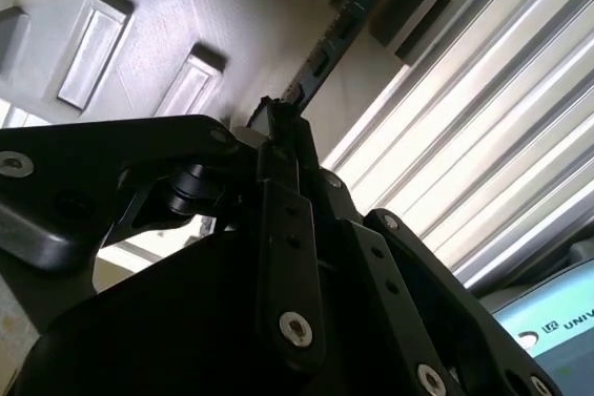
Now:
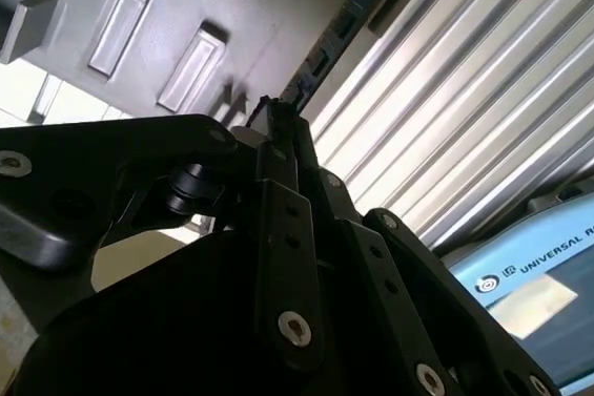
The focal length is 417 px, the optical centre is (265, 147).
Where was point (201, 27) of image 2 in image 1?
[192, 52]
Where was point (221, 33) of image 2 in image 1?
[217, 58]
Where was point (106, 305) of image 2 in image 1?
on the gripper
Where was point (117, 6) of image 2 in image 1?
[89, 28]
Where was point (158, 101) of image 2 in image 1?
hidden
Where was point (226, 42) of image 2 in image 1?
[223, 70]
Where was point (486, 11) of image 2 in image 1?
[533, 30]
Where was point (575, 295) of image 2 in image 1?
out of view
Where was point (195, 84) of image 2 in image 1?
hidden
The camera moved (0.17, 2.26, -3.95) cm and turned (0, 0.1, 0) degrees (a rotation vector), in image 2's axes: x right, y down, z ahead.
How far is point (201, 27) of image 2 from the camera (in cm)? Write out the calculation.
In image 1: (192, 52)
Lens distortion: small
Corrected for the turn = (192, 52) rotated by (0, -0.1, 0) degrees = (191, 52)
Disparity in y = 52 − 27 = 25 px
Pixels from centre = 52 − 147 = -95 px
Depth = (focal length × move down − pixels from centre × move ahead) ÷ disparity = (417 × 2.26 − (-95) × (-3.95)) ÷ 25 = (942.42 − 375.25) ÷ 25 = 567.17 ÷ 25 = 22.7 cm
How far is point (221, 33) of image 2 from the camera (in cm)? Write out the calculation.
In image 1: (217, 58)
Lens distortion: small
Corrected for the turn = (217, 58) rotated by (0, -0.1, 0) degrees = (216, 58)
Disparity in y = 58 − 33 = 25 px
Pixels from centre = 58 − 147 = -89 px
Depth = (focal length × move down − pixels from centre × move ahead) ÷ disparity = (417 × 2.26 − (-89) × (-3.95)) ÷ 25 = (942.42 − 351.55) ÷ 25 = 590.87 ÷ 25 = 23.6 cm
